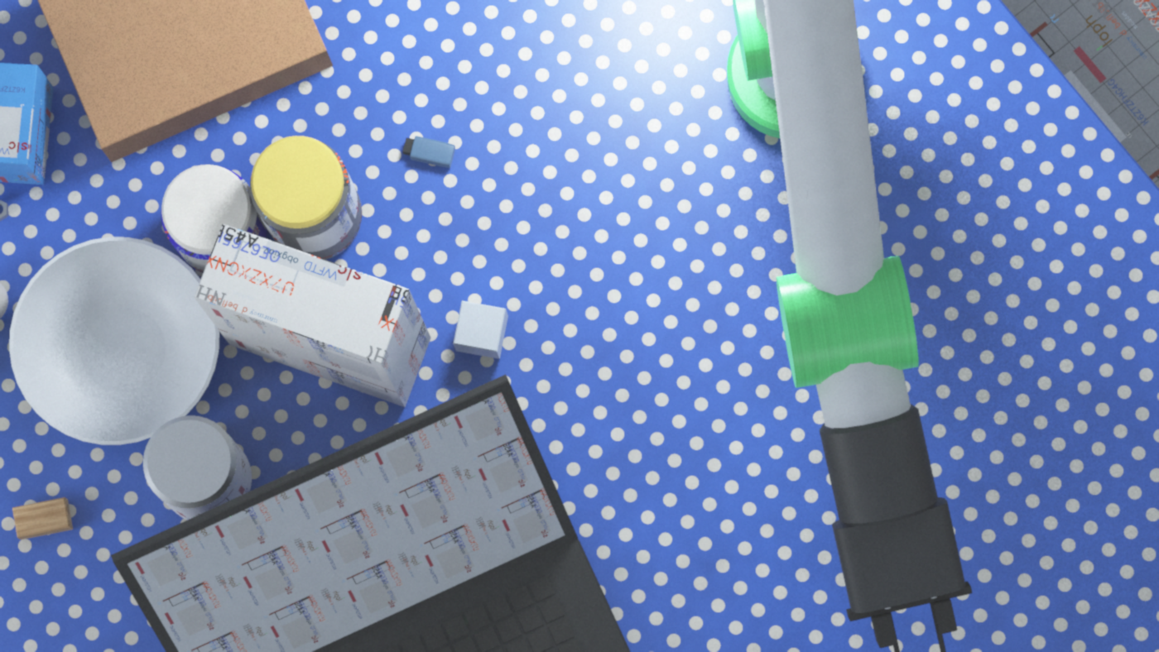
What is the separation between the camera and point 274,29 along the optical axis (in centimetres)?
328.6

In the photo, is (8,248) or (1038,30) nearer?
(8,248)

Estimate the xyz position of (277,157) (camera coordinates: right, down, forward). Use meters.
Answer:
(-0.239, -0.133, 3.178)

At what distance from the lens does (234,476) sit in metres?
3.177

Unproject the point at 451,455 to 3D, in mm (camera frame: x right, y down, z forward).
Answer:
(-100, 101, 3133)

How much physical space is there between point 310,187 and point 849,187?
532 mm

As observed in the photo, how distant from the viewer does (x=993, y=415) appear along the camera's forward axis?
10.708 feet

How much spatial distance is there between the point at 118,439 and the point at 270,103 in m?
0.313

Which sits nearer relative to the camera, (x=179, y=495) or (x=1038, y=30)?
(x=179, y=495)

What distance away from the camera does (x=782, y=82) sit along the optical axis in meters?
2.823

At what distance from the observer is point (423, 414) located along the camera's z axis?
3.098 m

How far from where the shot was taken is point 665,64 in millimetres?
3324

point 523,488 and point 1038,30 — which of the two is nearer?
point 523,488

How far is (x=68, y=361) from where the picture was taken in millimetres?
3296

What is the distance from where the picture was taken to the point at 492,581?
3245 millimetres

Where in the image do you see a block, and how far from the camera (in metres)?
(42,518), 3.263 metres

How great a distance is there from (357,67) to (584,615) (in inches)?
19.50

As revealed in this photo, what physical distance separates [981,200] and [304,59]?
566 millimetres
